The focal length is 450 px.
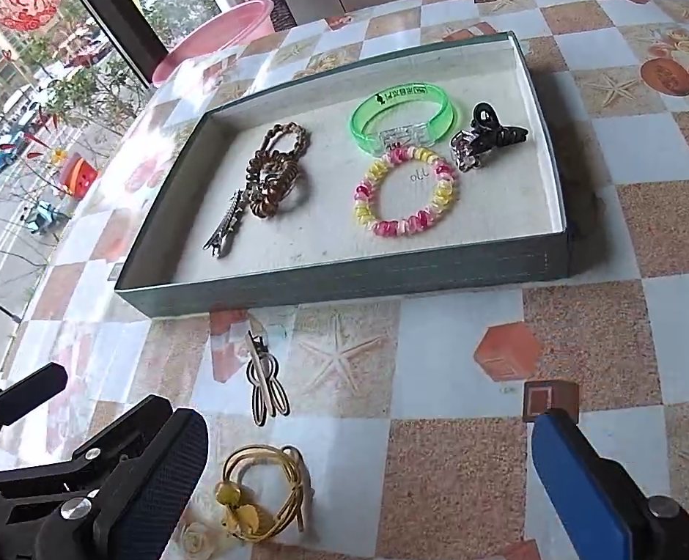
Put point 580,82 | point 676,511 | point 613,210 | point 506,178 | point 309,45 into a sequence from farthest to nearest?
point 309,45
point 580,82
point 506,178
point 613,210
point 676,511

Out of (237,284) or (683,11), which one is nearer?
(237,284)

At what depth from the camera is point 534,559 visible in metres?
0.144

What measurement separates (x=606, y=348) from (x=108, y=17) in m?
1.402

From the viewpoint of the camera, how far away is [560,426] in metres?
0.097

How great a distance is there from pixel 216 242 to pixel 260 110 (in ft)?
0.505

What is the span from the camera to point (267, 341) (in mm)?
260

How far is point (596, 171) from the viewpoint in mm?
236

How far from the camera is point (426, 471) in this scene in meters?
0.184

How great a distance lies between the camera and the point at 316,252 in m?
0.279

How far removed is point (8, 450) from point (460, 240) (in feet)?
1.324

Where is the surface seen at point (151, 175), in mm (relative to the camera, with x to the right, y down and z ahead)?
(-204, -111, 437)

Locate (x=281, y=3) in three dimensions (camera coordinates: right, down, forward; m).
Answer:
(-0.219, -0.912, 1.277)

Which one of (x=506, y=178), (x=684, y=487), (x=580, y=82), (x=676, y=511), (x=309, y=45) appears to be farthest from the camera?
(x=309, y=45)

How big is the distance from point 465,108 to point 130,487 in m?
0.313

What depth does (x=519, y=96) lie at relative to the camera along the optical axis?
11.64 inches

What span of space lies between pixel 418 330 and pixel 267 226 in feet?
0.463

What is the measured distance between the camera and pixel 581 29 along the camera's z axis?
0.320 m

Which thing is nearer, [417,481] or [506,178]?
[417,481]

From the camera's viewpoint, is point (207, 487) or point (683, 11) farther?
point (683, 11)

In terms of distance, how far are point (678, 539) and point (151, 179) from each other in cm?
48.5

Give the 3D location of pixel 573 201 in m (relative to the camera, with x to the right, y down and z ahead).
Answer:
(0.130, -0.045, 0.231)

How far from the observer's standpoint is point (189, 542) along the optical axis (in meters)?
0.204
